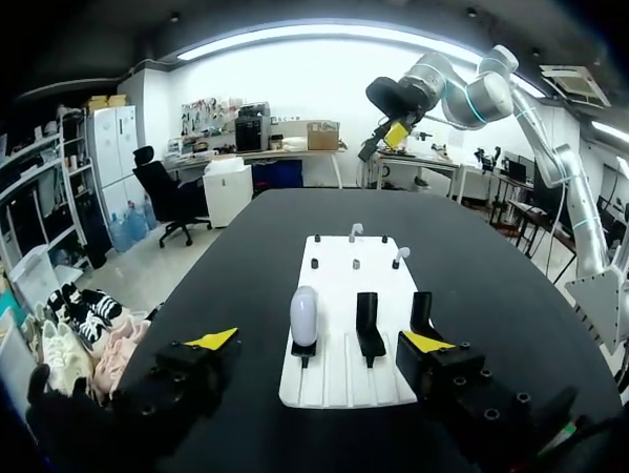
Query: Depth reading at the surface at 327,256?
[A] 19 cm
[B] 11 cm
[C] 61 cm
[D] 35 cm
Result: D
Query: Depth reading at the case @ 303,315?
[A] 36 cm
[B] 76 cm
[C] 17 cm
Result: C
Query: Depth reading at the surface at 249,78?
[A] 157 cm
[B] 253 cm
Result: B
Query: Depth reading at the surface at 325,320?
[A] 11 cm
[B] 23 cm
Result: B
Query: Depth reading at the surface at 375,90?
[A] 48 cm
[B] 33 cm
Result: B
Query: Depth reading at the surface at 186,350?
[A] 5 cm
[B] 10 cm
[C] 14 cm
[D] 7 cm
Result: D
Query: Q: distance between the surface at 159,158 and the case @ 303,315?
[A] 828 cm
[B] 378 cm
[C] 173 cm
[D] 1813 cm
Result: B
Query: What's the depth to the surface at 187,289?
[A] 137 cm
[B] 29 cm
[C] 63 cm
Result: B
